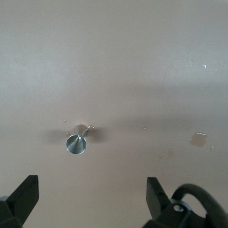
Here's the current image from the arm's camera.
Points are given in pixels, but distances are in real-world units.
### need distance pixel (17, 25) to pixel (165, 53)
0.400 metres.

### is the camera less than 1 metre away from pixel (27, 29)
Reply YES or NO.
YES.

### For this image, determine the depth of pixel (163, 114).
0.545 metres.

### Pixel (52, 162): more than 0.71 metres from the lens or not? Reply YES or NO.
NO.

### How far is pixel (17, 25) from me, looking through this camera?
0.470 metres.

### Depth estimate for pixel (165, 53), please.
0.514 metres.

